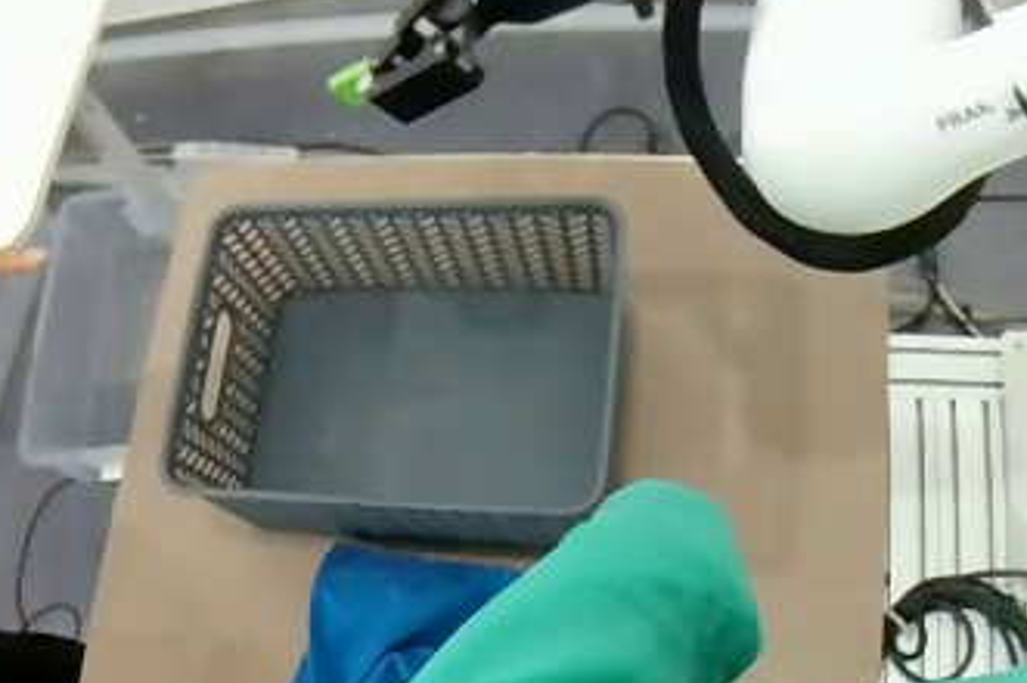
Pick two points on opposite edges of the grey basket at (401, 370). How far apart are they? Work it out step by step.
True size ~ 31.6 cm
Edges: (185, 356), (616, 377)
Apparent size = sqrt((616 - 185)**2 + (377 - 356)**2) = 432 px
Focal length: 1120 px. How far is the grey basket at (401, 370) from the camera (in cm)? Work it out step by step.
Depth = focal length * true size / apparent size = 1120 * 31.6 / 432 = 81.9 cm
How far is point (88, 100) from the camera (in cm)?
124.1
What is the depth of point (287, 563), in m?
0.84
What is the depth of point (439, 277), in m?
0.86
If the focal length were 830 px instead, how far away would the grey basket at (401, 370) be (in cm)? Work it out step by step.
Depth = focal length * true size / apparent size = 830 * 31.6 / 432 = 60.7 cm
